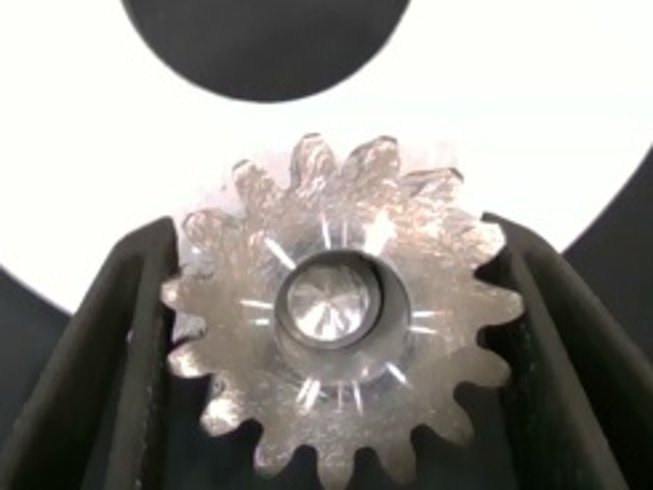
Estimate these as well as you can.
(1) whether the smaller gear at column 331, row 312 is farther from the viewer than the spot at column 43, row 107
Solution: Nope.
(2) Is the spot at column 3, row 486 nearer to the point the photo was taken from than the spot at column 593, row 336?
Solution: Yep.
(3) the spot at column 406, row 283 or the spot at column 9, row 275 nearer to camera
Solution: spot at column 406, row 283
